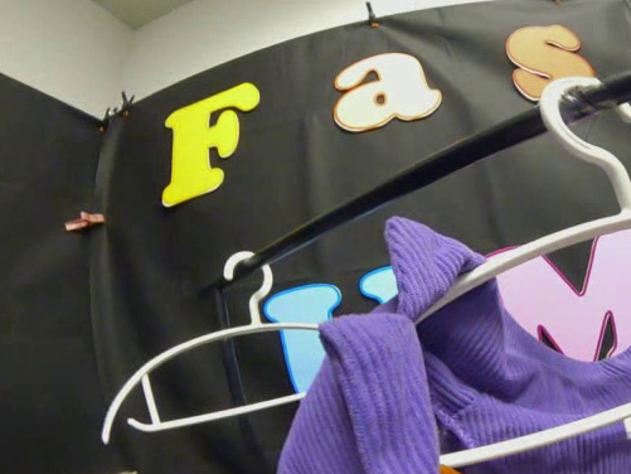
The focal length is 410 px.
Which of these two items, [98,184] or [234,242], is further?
[98,184]

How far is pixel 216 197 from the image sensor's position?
88.7 centimetres

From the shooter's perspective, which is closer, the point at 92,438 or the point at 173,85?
the point at 92,438

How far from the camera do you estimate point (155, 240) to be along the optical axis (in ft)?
3.012

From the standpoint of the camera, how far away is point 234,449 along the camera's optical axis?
0.754m

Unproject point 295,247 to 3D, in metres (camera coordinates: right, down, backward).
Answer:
(-0.018, 0.010, -0.353)

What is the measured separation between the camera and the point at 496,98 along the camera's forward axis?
2.412 ft

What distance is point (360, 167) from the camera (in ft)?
2.598

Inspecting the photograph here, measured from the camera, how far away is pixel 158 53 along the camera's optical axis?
5.357 ft

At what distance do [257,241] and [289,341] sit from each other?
0.779 feet

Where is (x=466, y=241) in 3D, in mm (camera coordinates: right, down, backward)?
(268, 6, -681)

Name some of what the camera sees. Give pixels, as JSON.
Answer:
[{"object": "purple garment", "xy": [539, 387]}, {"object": "white hanger", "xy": [629, 216]}, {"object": "empty hanger", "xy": [202, 376]}]

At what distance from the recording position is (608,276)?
551mm

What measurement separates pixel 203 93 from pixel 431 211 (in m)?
0.720

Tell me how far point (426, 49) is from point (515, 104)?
272 millimetres

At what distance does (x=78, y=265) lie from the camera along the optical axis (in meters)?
0.912

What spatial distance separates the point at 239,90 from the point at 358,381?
99.6 cm
